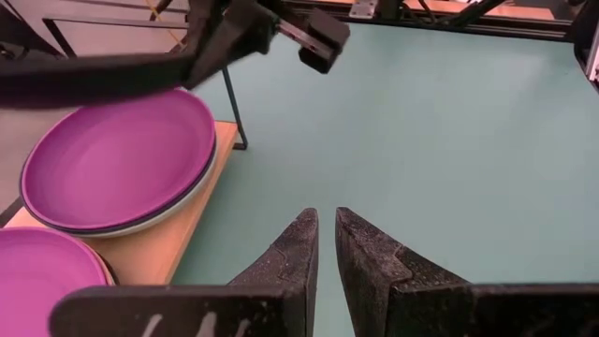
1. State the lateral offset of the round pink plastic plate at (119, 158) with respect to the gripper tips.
216 millimetres to the left
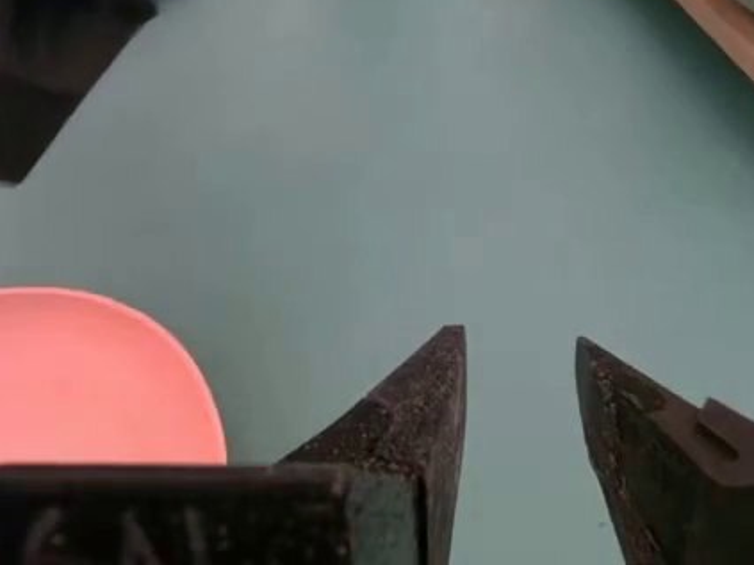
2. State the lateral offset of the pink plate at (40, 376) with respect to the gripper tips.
175 millimetres to the left
